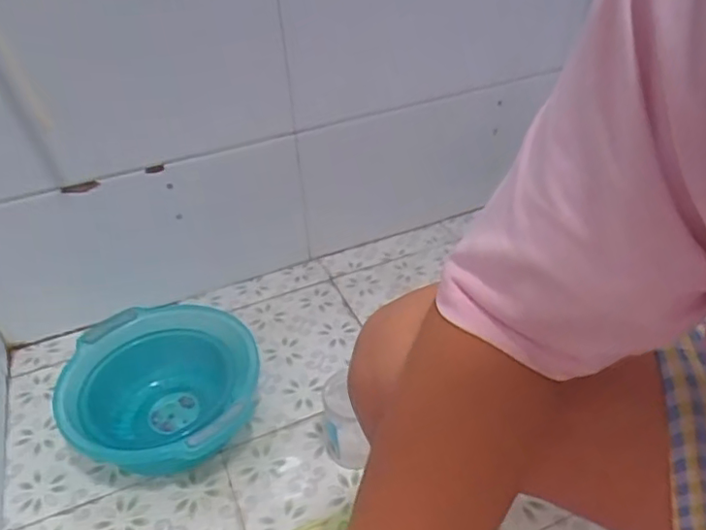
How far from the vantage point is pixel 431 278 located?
3.944 feet

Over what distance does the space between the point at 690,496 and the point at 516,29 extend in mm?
1025

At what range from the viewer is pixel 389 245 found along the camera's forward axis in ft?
4.230

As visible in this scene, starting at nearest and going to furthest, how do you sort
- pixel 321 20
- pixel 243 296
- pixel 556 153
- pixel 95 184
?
pixel 556 153, pixel 321 20, pixel 95 184, pixel 243 296

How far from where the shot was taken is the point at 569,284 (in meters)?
0.247

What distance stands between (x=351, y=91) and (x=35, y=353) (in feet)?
2.540

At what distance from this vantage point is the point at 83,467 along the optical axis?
2.900 ft

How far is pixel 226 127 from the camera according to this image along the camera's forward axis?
97.7cm

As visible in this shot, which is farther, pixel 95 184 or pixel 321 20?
pixel 95 184

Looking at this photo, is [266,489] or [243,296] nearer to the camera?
[266,489]

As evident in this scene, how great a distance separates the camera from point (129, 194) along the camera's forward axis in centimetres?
105.2

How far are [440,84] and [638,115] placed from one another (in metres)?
0.983

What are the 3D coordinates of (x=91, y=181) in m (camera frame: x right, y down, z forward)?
(-0.455, -0.146, 1.009)

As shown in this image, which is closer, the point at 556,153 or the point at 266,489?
the point at 556,153

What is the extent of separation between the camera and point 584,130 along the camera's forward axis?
233 millimetres

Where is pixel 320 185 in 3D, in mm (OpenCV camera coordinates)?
(-66, -161, 1181)

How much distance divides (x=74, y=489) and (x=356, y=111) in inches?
30.47

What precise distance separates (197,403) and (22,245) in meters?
0.451

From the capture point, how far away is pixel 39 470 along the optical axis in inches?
35.01

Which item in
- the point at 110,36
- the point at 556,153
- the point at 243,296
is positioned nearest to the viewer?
the point at 556,153

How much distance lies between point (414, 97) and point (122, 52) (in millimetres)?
617

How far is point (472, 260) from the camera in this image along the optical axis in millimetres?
295

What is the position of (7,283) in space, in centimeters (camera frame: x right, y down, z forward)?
(-67.9, 3.7, 113.8)
